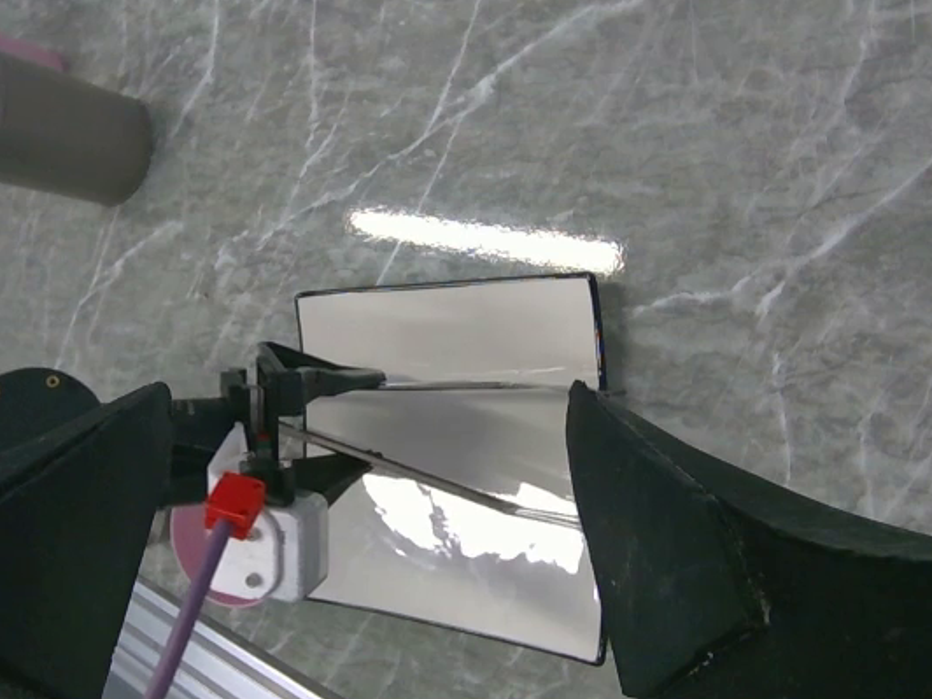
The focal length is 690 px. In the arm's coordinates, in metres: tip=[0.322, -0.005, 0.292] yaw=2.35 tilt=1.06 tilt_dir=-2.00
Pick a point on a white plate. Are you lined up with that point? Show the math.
White plate: at (421, 554)
Where the gripper would land, going straight down: (653, 382)
Gap right in the image ≈ -0.141 m
Gap up in the image ≈ -0.110 m
Image right, in the arm's axes = (cos(yaw), sin(yaw)) = (cos(2.35), sin(2.35)) = (-0.703, 0.711)
Image up, in the arm's axes = (-sin(yaw), cos(yaw)) = (-0.711, -0.703)
Move = gap right × image right + gap up × image up = -0.141 × (-0.703, 0.711) + (-0.110) × (-0.711, -0.703) = (0.177, -0.023) m
New position = tip + move = (0.322, -0.005) + (0.177, -0.023) = (0.499, -0.028) m
Distance to move = √(0.177² + (-0.023)²) = 0.178 m
Lined up (within 0.02 m)? 0.178 ≥ 0.02, so no
